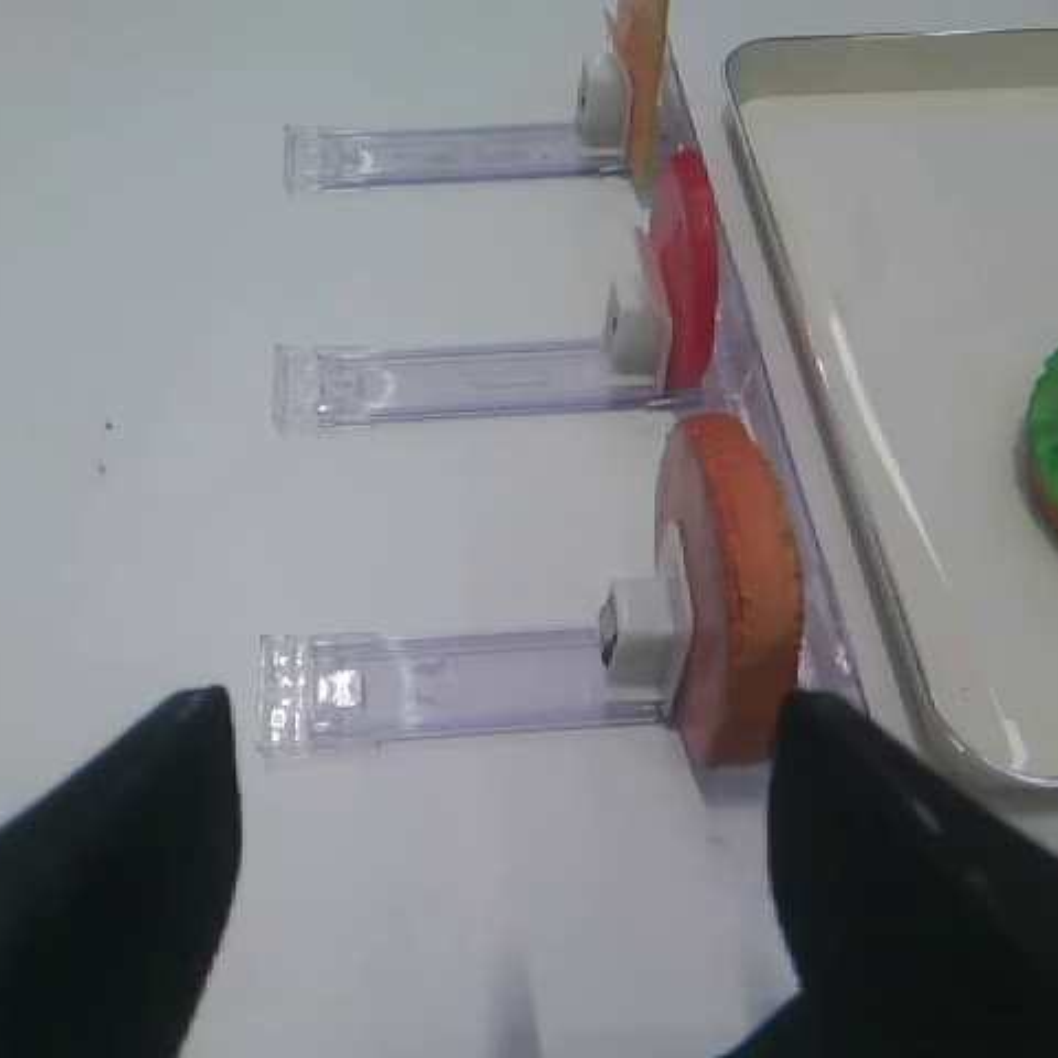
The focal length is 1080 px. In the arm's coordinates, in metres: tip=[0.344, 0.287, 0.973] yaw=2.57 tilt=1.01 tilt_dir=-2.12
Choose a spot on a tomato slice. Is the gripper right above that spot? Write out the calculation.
Tomato slice: at (684, 298)
Spot straight below the gripper: (523, 1051)
Offset right in the image ≈ 0.061 m
Offset up in the image ≈ 0.222 m
Image right, in the arm's axes = (cos(yaw), sin(yaw)) = (cos(2.57), sin(2.57)) = (-0.841, 0.541)
Image up, in the arm's axes = (-sin(yaw), cos(yaw)) = (-0.541, -0.841)
Move = offset right × image right + offset up × image up = 0.061 × (-0.841, 0.541) + 0.222 × (-0.541, -0.841) = (-0.171, -0.154) m
Goal = tip + move = (0.344, 0.287) + (-0.171, -0.154) = (0.173, 0.133) m
Distance to move = √((-0.171)² + (-0.154)²) = 0.230 m
Lined up (within 0.02 m)? 0.230 ≥ 0.02, so no
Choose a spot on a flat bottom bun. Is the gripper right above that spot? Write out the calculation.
Flat bottom bun: at (737, 587)
Spot straight below the gripper: (523, 1051)
Offset right in the image ≈ 0.053 m
Offset up in the image ≈ 0.080 m
Image right, in the arm's axes = (cos(yaw), sin(yaw)) = (cos(2.57), sin(2.57)) = (-0.841, 0.541)
Image up, in the arm's axes = (-sin(yaw), cos(yaw)) = (-0.541, -0.841)
Move = offset right × image right + offset up × image up = 0.053 × (-0.841, 0.541) + 0.080 × (-0.541, -0.841) = (-0.088, -0.039) m
Goal = tip + move = (0.344, 0.287) + (-0.088, -0.039) = (0.256, 0.248) m
Distance to move = √((-0.088)² + (-0.039)²) = 0.096 m
Lined up (within 0.02 m)? 0.096 ≥ 0.02, so no
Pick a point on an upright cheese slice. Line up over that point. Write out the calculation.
Upright cheese slice: at (644, 69)
Spot straight below the gripper: (523, 1051)
Offset right in the image ≈ 0.058 m
Offset up in the image ≈ 0.349 m
Image right, in the arm's axes = (cos(yaw), sin(yaw)) = (cos(2.57), sin(2.57)) = (-0.841, 0.541)
Image up, in the arm's axes = (-sin(yaw), cos(yaw)) = (-0.541, -0.841)
Move = offset right × image right + offset up × image up = 0.058 × (-0.841, 0.541) + 0.349 × (-0.541, -0.841) = (-0.238, -0.262) m
Goal = tip + move = (0.344, 0.287) + (-0.238, -0.262) = (0.106, 0.025) m
Distance to move = √((-0.238)² + (-0.262)²) = 0.354 m
Already lined up (within 0.02 m)? 0.354 ≥ 0.02, so no
